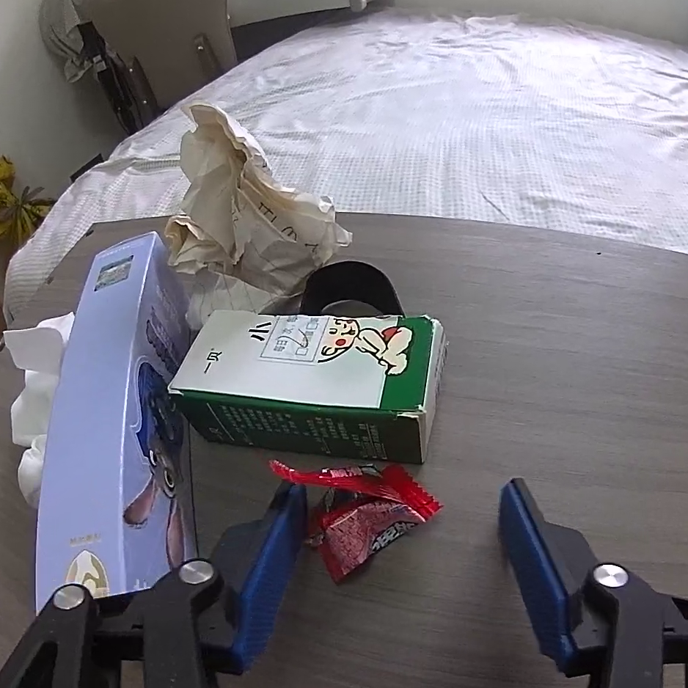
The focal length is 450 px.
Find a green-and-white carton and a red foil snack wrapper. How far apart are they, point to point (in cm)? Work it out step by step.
Green-and-white carton: pixel (295, 383), depth ≈ 12.5 cm
Red foil snack wrapper: pixel (368, 506), depth ≈ 11.7 cm
Gap across the image ≈ 3.9 cm
Depth gap = 12.5 − 11.7 = 0.8 cm
Straight-line distance = √(gap across the image² + depth gap²) = √(3.9² + 0.8²) = 4.0 cm
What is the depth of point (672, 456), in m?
0.13
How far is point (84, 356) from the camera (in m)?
0.12
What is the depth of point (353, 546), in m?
0.12
